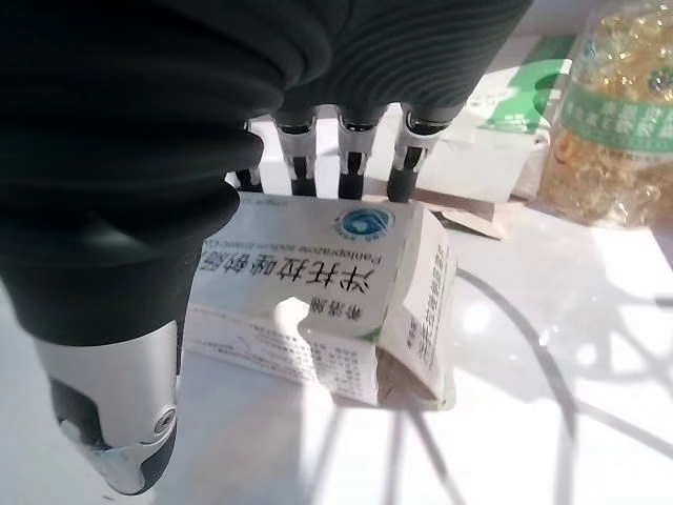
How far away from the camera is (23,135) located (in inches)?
1.31

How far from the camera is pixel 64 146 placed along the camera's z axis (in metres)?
0.03

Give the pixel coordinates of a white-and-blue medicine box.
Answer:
(337,306)

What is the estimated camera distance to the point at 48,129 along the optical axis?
3.4cm
